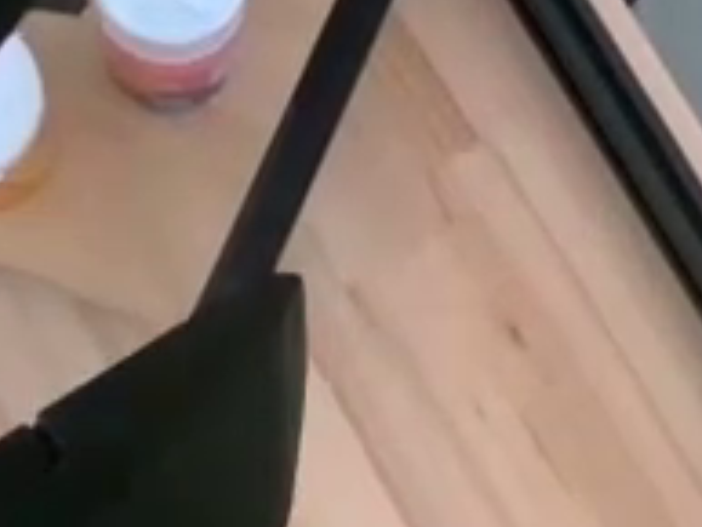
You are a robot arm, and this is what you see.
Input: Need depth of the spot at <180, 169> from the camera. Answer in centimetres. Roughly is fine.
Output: 37 centimetres
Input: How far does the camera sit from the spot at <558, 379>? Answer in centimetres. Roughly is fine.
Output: 42 centimetres
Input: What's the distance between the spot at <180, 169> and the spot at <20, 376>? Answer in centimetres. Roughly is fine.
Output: 9 centimetres
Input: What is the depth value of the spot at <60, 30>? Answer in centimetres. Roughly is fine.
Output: 37 centimetres
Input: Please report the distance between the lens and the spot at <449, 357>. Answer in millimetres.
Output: 419 millimetres
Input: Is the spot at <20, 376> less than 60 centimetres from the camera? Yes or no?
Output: yes
